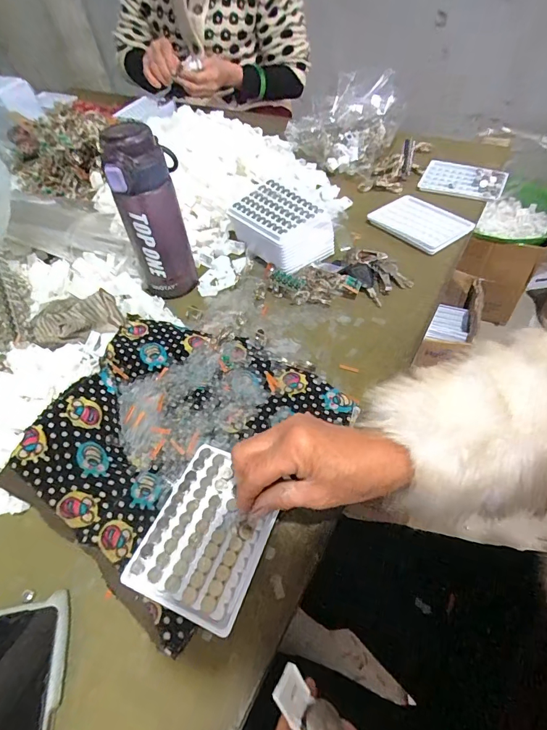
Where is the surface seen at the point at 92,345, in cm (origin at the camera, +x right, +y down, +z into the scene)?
(-22.0, -2.4, 49.0)

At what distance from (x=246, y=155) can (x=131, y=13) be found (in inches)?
29.51

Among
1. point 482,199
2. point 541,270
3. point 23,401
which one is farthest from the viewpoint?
point 541,270

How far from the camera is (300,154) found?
76.5 centimetres

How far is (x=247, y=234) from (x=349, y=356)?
24.3 centimetres

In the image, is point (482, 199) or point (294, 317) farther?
point (482, 199)

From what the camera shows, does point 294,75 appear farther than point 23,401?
Yes

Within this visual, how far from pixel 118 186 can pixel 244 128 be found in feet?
1.387

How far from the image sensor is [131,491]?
36.9 cm

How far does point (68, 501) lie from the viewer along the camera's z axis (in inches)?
13.77

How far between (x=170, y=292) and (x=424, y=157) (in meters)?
0.569

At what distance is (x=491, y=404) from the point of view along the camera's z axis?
0.958ft

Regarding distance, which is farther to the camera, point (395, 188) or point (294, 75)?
point (294, 75)

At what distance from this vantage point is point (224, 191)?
2.123 ft

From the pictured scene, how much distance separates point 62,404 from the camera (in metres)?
0.389

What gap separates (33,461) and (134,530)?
113 millimetres

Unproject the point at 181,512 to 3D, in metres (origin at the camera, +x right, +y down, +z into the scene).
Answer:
(-0.078, 0.127, 0.345)

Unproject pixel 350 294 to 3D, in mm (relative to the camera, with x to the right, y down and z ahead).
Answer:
(101, -91, 524)

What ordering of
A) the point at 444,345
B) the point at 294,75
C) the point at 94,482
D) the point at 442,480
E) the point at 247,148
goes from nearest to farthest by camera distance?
the point at 442,480 → the point at 94,482 → the point at 247,148 → the point at 444,345 → the point at 294,75

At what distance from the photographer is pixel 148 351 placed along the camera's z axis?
0.473 metres

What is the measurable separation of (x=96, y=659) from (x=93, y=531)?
9.1 cm

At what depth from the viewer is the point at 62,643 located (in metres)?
0.302

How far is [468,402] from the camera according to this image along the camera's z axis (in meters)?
0.296
